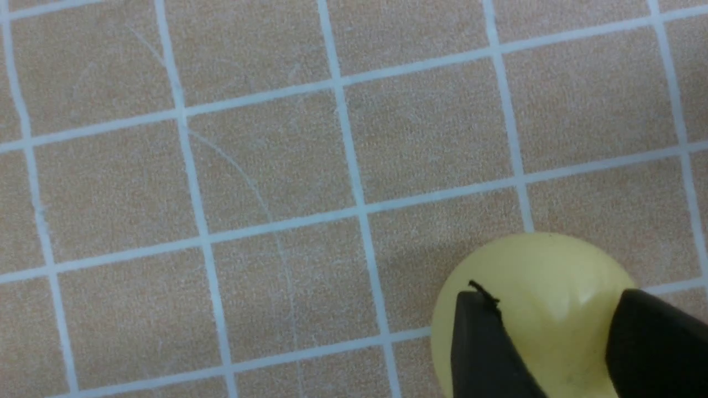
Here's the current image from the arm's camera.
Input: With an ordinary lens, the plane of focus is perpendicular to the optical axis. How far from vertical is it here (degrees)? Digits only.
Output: 87
